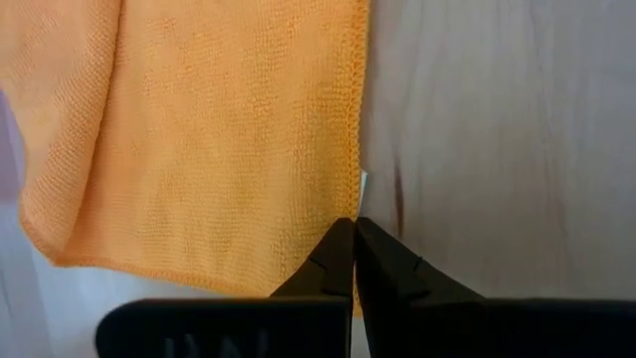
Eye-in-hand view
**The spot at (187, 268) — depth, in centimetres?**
I'd say 13.9 centimetres.

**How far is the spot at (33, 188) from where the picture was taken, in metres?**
Around 0.147 metres.

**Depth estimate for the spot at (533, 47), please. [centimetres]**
I'd say 8.5 centimetres.

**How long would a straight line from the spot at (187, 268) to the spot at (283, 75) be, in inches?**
3.6 inches or so.

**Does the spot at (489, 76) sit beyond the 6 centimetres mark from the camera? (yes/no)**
yes

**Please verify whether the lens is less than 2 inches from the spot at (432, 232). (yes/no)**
no

